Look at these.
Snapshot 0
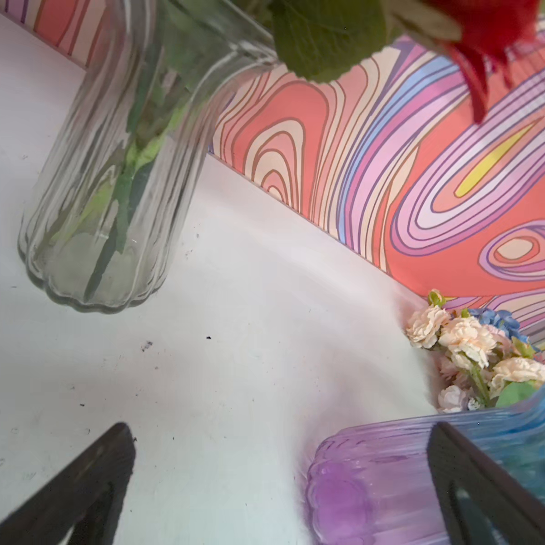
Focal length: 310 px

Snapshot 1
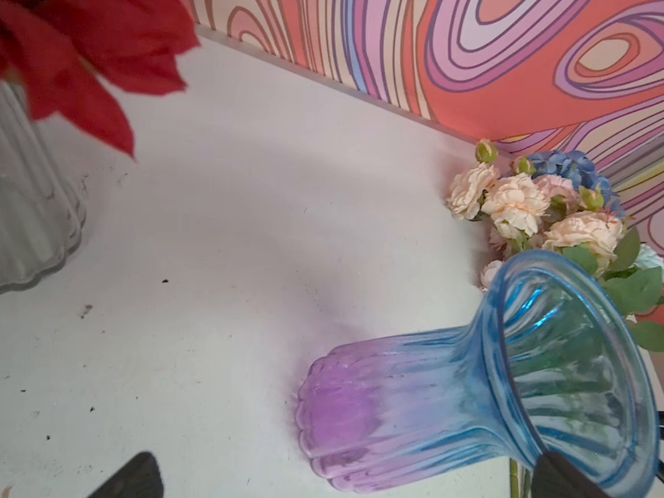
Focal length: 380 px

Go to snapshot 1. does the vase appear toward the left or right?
right
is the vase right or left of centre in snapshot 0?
left
